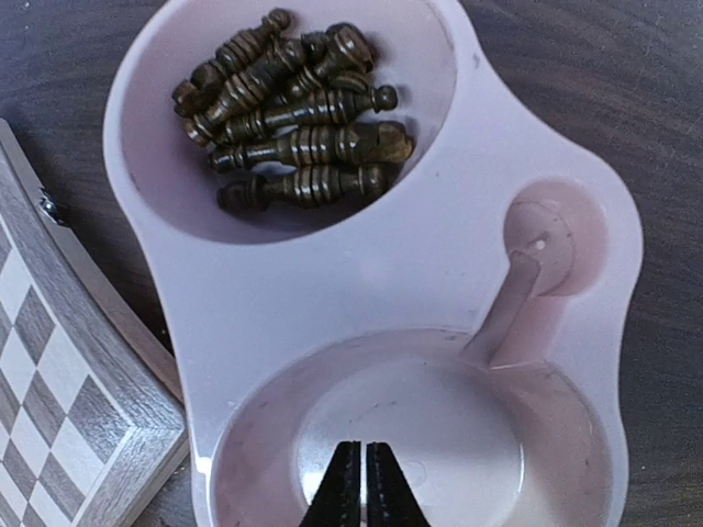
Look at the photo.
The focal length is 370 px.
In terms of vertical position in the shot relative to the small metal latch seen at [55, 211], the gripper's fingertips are further down.
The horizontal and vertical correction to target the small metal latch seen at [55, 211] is 169 mm left and 49 mm up.
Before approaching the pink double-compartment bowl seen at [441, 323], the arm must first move 20 mm right and 35 mm up.
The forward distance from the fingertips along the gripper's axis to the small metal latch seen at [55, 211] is 93 mm.
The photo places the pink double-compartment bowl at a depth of 93 mm.
